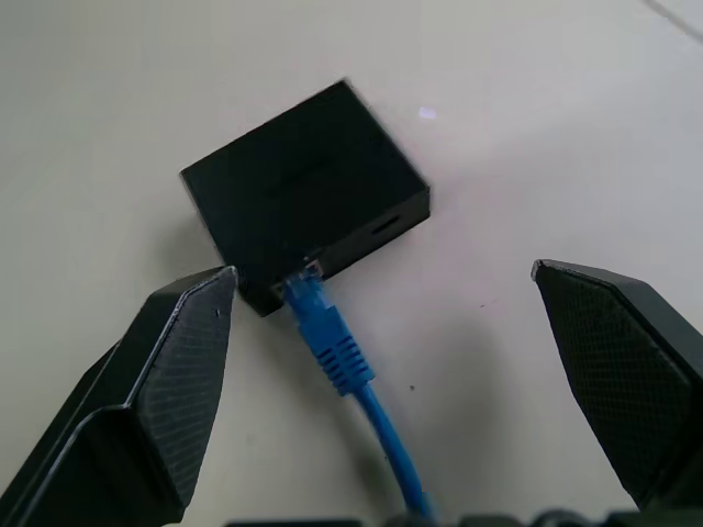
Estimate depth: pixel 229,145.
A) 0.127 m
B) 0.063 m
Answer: A
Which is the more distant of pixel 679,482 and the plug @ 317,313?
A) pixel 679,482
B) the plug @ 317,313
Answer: B
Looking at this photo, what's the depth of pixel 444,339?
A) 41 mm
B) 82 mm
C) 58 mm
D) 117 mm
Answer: D
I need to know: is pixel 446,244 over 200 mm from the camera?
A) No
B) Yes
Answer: A
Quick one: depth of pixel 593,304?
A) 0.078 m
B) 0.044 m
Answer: A
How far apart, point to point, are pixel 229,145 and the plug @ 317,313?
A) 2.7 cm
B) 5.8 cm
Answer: B
